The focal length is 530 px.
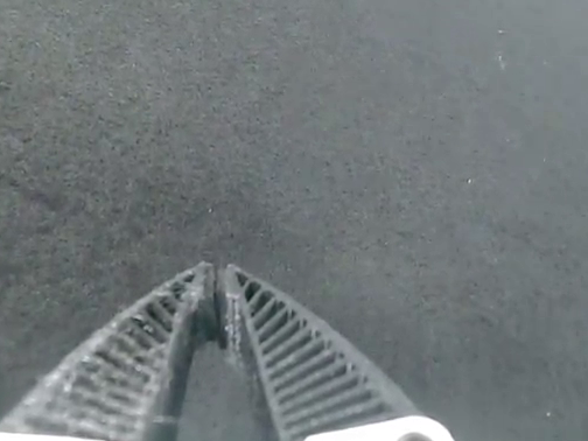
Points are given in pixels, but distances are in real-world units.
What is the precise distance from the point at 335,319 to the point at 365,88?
10.3 cm

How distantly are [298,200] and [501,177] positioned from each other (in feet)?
0.277

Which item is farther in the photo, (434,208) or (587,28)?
(587,28)

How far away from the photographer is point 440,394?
17.1 centimetres

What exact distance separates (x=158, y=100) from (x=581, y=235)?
17.0 cm

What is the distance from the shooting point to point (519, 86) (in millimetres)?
243

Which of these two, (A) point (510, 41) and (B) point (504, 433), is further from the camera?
(A) point (510, 41)

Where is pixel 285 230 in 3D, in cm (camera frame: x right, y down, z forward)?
(-0.3, 0.3, 18.6)

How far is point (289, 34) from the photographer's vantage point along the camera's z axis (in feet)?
0.758

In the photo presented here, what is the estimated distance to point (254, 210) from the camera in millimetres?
187

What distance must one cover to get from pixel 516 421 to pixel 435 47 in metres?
0.159

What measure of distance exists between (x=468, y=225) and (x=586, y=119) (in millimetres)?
88

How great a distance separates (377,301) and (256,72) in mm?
105

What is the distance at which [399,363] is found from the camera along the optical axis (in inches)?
6.79

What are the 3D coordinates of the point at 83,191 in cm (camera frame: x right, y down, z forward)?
(-7.2, -1.0, 17.8)

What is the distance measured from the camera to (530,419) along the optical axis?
0.174 metres

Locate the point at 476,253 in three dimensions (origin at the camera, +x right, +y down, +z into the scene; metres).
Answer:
(0.066, 0.012, 0.198)

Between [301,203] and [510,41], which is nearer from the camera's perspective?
[301,203]

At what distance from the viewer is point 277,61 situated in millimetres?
222

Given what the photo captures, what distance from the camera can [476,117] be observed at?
230mm

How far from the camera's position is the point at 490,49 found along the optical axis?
0.824ft
